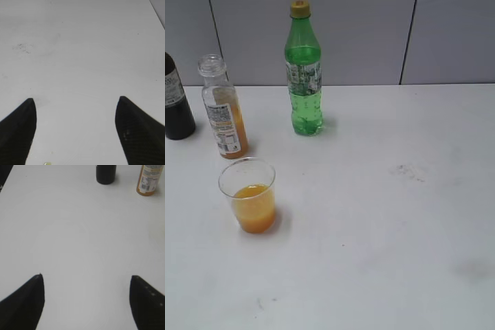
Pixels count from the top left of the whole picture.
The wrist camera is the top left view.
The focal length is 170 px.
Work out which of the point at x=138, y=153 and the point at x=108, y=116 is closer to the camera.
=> The point at x=138, y=153.
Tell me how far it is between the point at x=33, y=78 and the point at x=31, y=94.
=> 1.8 inches.
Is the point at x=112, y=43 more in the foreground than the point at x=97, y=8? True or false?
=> True.
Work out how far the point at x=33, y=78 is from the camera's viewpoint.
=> 16.1 inches.
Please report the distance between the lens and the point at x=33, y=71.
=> 16.5 inches.
